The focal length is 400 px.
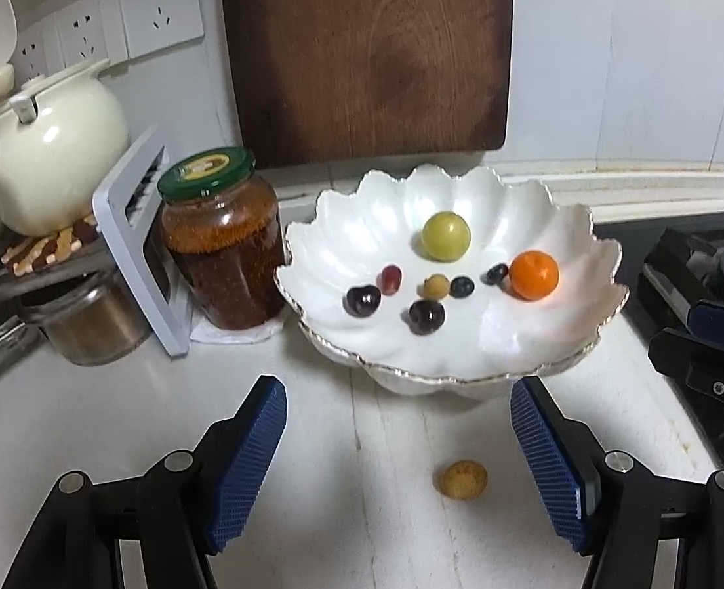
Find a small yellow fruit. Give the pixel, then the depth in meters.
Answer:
[462,480], 0.216 meters

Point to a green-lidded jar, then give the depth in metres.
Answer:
[223, 245], 0.288 metres

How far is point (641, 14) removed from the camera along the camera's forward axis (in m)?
0.301

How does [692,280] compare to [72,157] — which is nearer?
[72,157]

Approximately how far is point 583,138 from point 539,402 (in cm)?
44.8

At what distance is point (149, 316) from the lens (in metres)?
0.285

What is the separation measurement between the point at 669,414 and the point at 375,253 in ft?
1.009

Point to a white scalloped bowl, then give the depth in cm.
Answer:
(561, 239), 35.5 cm

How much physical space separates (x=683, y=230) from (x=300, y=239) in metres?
0.471

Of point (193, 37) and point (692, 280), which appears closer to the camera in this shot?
point (692, 280)

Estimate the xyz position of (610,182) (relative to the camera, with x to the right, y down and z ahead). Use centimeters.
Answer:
(32.3, -14.6, 44.2)

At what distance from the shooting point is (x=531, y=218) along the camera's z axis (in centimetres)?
38.4

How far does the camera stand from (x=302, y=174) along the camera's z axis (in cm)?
42.9

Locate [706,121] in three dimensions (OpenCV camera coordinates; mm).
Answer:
(504, -254, 390)

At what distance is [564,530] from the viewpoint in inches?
2.64

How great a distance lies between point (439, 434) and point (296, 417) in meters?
0.104

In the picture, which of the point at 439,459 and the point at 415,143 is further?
the point at 415,143

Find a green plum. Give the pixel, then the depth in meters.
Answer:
(446, 237), 0.371 meters

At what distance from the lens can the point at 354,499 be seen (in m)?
0.236

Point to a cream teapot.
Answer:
[52,160]

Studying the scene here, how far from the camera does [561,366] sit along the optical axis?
226mm

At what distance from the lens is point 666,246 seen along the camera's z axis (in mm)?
315
